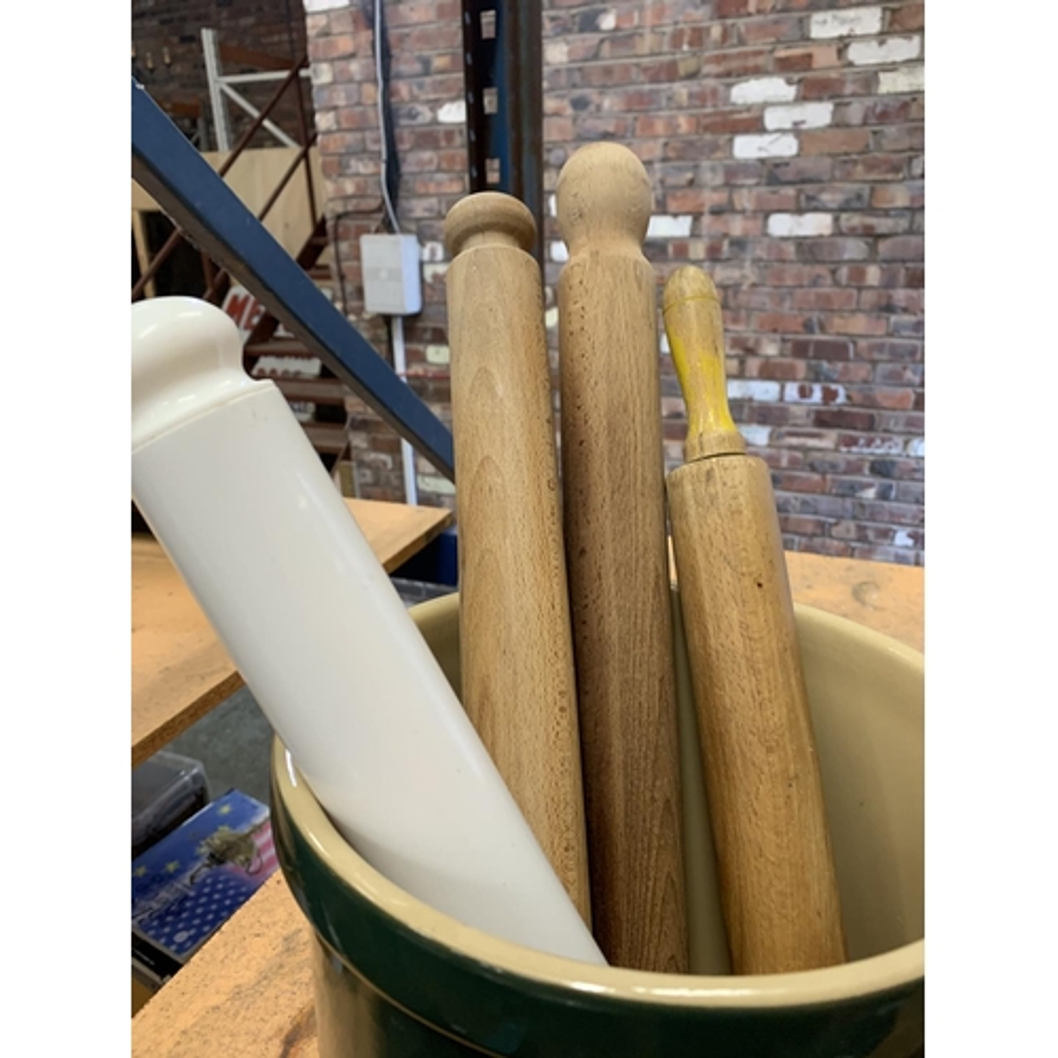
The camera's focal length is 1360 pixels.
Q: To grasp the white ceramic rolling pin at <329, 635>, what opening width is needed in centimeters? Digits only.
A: 6.2
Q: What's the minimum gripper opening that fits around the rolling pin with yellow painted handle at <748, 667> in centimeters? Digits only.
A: 4.4
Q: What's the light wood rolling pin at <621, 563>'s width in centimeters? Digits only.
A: 4.3
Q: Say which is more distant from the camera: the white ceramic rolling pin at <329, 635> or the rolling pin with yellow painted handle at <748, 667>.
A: rolling pin with yellow painted handle
